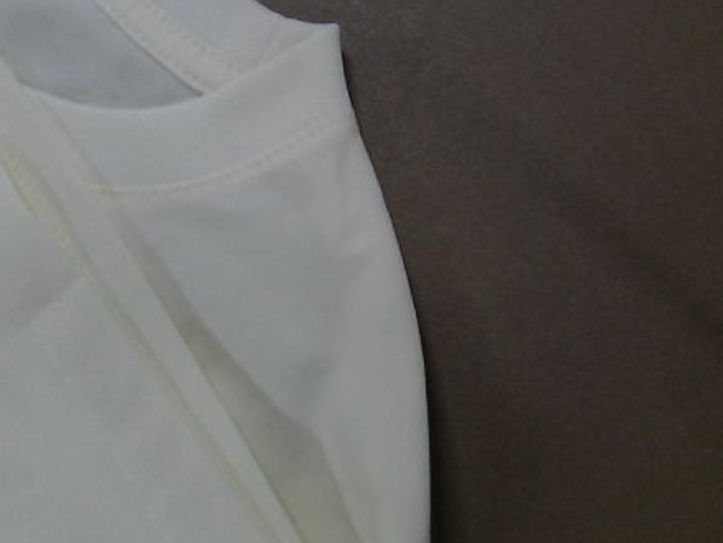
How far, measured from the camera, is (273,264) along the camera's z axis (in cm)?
18.7

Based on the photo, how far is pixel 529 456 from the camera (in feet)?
0.572

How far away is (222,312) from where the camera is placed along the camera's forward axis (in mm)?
187

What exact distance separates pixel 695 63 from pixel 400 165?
71 millimetres

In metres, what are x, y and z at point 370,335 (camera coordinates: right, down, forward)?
(0.002, 0.015, 0.181)

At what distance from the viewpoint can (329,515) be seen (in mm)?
175

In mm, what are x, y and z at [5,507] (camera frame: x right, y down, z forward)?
(-91, 60, 187)

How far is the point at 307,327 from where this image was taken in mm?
183

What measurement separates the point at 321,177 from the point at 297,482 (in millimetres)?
74

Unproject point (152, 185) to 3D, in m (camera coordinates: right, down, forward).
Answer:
(-0.054, -0.022, 0.195)

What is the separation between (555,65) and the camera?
7.38 inches

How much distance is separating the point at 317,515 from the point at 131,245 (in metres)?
0.082

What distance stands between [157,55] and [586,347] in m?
0.130

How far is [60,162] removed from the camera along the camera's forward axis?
199 mm

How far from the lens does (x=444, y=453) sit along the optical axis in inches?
6.96

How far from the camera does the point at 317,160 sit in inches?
7.46

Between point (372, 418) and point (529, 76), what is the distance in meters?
0.090

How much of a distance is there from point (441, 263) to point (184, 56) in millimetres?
86
